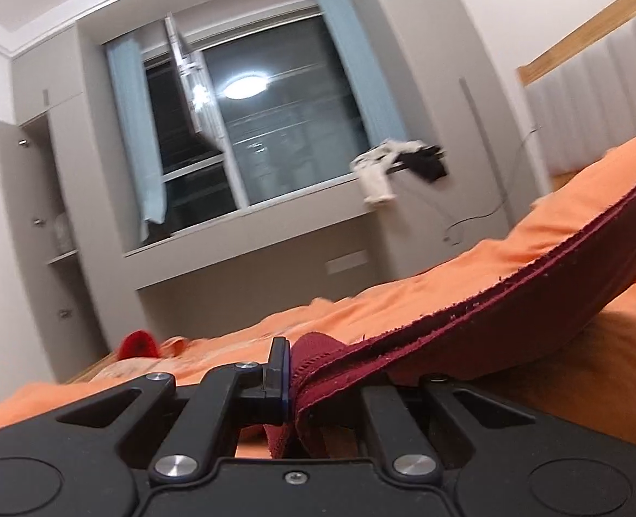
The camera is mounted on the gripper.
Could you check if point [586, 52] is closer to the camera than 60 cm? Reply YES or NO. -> NO
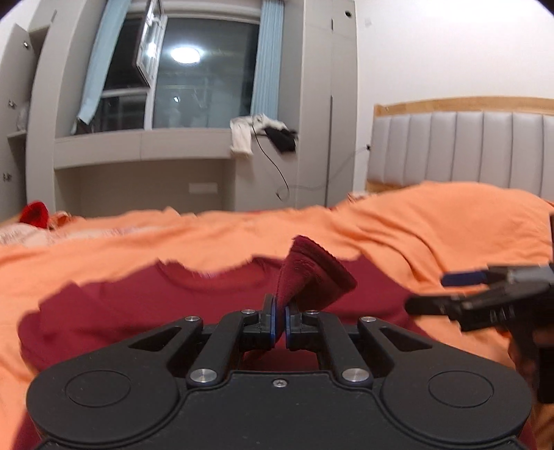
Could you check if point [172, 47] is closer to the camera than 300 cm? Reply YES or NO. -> YES
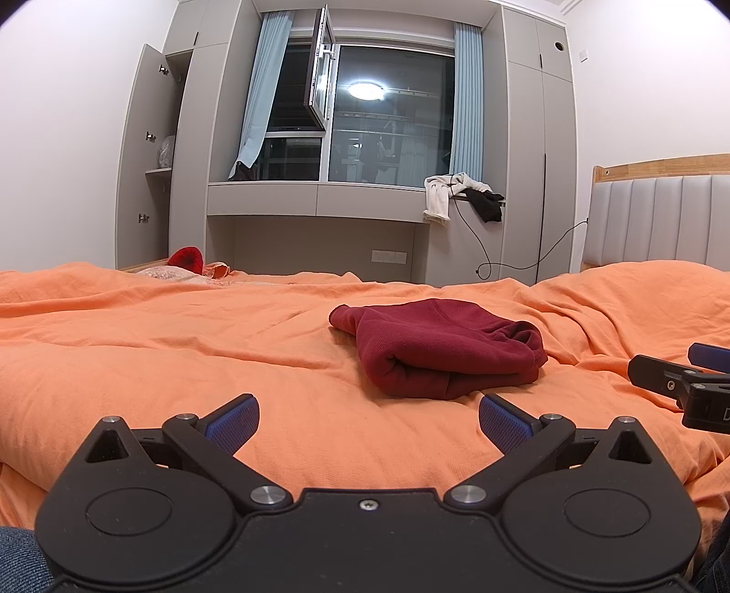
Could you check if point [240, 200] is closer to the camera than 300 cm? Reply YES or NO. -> YES
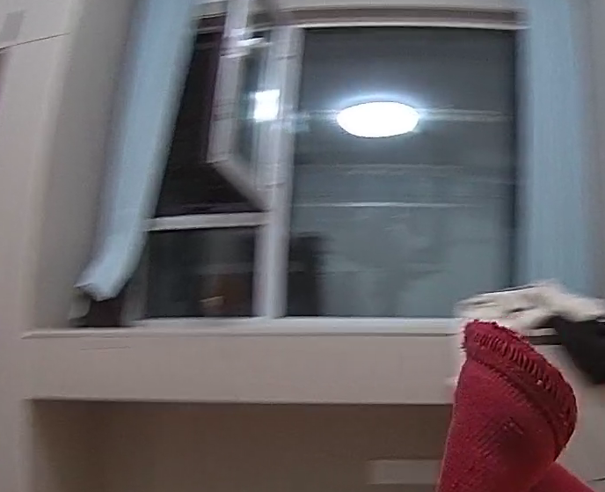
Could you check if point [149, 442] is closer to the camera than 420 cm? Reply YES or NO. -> YES
